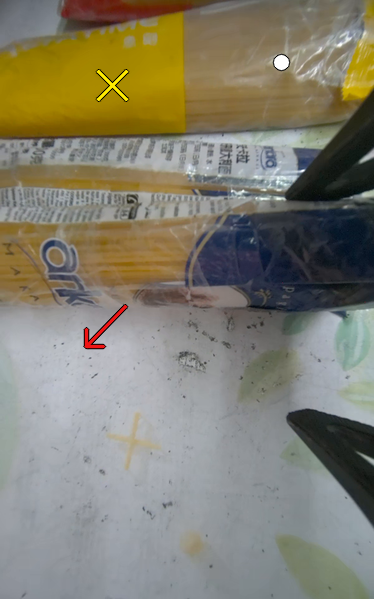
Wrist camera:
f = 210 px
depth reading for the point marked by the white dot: 130 millimetres.
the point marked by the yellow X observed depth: 139 millimetres.
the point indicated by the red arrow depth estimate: 143 millimetres.
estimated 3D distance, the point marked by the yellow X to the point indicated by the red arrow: 174 millimetres.
